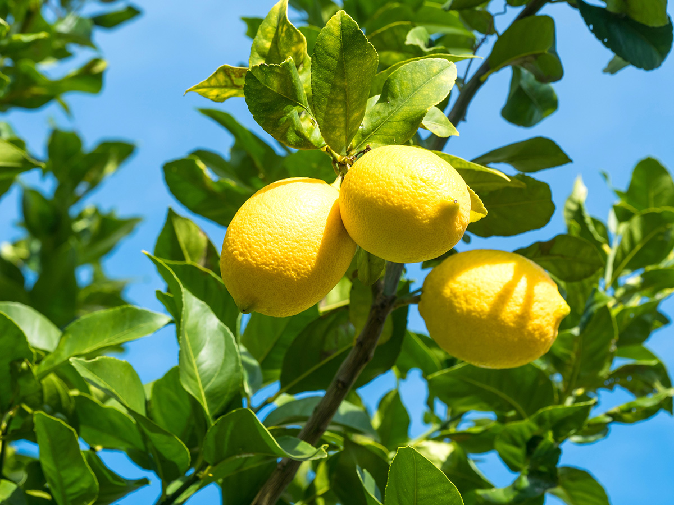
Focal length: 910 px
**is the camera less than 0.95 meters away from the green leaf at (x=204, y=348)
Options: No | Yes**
Yes

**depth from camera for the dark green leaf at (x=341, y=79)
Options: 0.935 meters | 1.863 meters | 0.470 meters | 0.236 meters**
0.470 meters

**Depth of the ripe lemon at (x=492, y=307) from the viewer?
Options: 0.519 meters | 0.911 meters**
0.519 meters

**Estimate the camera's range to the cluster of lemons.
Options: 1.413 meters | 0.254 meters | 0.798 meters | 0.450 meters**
0.450 meters

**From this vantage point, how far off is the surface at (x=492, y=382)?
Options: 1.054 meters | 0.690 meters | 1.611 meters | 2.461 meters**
0.690 meters

